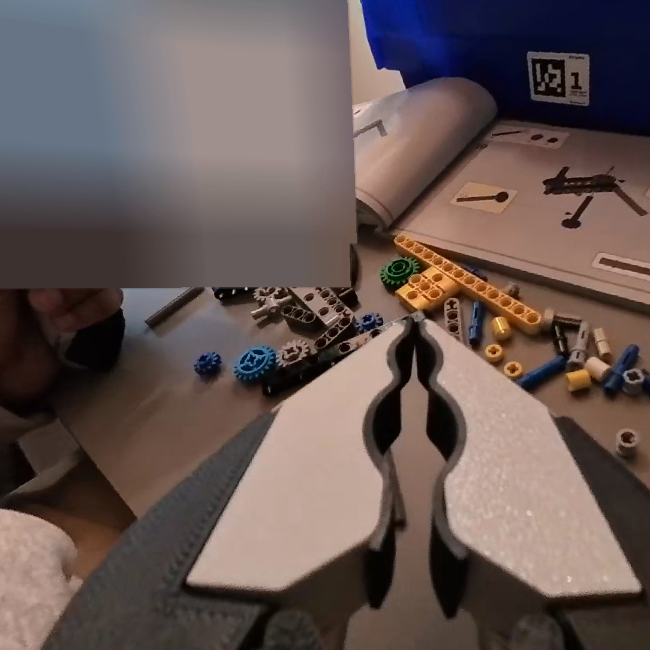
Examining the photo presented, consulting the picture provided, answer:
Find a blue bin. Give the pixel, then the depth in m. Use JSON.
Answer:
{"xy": [620, 26], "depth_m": 0.237}

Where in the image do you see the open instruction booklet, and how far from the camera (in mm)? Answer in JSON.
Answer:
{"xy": [620, 213], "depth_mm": 226}

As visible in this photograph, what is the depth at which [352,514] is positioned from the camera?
73 mm

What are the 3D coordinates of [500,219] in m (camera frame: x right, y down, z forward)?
(0.098, -0.056, 0.257)

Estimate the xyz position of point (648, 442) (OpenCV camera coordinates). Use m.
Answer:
(0.116, 0.043, 0.151)

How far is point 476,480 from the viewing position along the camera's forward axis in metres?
0.07

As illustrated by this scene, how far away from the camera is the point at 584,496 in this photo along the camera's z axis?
69 mm

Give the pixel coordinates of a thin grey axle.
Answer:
(398, 487)

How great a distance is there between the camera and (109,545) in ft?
0.74

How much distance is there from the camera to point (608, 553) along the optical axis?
5.9cm

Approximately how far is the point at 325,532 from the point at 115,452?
0.21 meters

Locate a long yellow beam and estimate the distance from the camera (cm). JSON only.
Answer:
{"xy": [471, 282], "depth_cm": 23.3}

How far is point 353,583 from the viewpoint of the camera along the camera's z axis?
0.07 metres

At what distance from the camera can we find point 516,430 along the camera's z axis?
84mm

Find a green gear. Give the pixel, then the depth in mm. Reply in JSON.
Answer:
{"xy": [398, 272], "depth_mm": 255}

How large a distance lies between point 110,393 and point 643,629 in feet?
0.91

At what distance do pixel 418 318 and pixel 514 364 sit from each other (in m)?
0.05

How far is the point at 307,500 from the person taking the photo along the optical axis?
0.08 m
